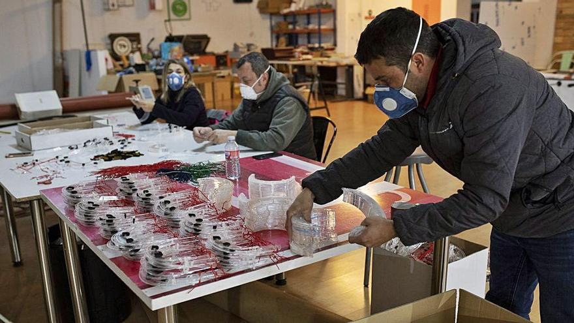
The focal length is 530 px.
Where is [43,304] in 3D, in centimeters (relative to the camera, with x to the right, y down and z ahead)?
(-129, 76, 281)

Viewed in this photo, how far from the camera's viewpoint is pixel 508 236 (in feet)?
5.55

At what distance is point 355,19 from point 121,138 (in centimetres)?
755

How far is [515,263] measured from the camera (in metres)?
1.72

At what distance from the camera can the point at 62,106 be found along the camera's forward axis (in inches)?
179

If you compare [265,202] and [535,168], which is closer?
[535,168]

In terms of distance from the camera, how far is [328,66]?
10.0m

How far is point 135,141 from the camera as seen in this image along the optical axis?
3.28m

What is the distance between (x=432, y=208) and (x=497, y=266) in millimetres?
587

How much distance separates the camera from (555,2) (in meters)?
7.75

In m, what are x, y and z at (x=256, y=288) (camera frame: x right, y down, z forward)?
(-0.12, 0.52, 2.16)

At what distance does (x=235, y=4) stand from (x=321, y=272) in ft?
29.1

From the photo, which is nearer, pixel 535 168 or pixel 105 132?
pixel 535 168

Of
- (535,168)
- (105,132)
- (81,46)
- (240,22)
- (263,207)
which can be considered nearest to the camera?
(535,168)

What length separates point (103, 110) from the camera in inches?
187

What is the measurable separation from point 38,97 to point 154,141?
1576 millimetres

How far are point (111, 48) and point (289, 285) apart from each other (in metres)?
7.49

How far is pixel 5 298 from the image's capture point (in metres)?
2.88

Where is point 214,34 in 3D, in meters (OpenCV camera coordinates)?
(-1.46, -2.58, 10.74)

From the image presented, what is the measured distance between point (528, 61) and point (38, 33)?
7.89m

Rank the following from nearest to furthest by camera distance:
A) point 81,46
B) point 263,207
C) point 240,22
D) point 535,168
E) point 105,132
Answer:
point 535,168
point 263,207
point 105,132
point 81,46
point 240,22

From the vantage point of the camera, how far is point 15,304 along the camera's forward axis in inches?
111
